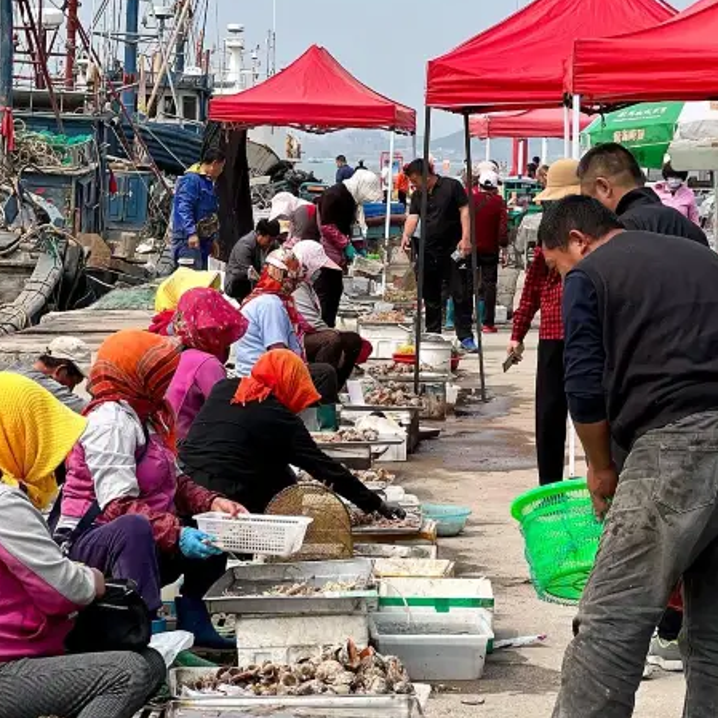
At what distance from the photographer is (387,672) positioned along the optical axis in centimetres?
604

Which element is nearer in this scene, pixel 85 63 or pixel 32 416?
pixel 32 416

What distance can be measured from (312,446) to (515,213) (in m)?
28.3

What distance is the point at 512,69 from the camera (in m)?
13.1

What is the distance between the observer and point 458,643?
7.35 m

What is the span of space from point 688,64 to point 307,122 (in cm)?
1125

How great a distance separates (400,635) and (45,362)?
128 inches

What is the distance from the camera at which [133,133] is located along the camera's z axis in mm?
45722

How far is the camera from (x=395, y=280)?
2590 cm

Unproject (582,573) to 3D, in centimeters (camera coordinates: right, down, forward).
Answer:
(85, 82, 698)

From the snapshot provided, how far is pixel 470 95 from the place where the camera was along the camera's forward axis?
511 inches

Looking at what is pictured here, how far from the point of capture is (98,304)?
77.0 ft

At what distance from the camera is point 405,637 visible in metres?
7.38

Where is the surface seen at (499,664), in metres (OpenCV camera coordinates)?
(0.59, 1.28, 7.67)

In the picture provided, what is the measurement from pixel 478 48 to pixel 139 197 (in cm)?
3200

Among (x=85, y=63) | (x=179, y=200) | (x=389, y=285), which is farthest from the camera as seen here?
(x=85, y=63)

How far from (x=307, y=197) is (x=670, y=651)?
3540 centimetres

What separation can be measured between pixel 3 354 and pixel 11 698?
469 inches

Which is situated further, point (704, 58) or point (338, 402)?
point (338, 402)

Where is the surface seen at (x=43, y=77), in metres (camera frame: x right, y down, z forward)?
(-7.38, -6.60, 43.72)

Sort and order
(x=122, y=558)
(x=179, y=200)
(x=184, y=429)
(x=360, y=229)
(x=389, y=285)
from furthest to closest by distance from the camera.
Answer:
(x=360, y=229), (x=389, y=285), (x=179, y=200), (x=184, y=429), (x=122, y=558)

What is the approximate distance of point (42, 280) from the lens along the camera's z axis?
1016 inches

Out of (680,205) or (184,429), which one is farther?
(680,205)
